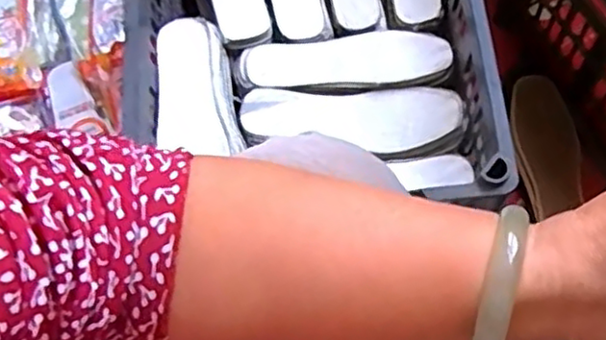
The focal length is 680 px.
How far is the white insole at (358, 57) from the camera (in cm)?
73.7
